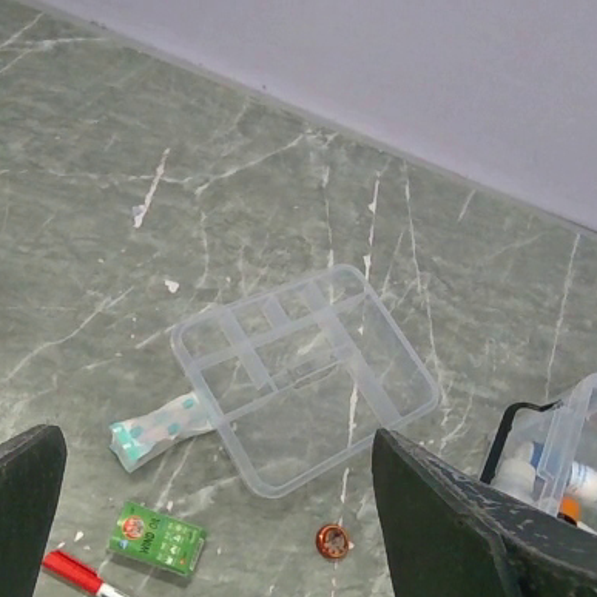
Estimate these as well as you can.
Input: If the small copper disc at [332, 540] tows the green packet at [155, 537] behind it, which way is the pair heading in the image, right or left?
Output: right
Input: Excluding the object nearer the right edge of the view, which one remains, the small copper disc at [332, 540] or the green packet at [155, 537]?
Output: the green packet
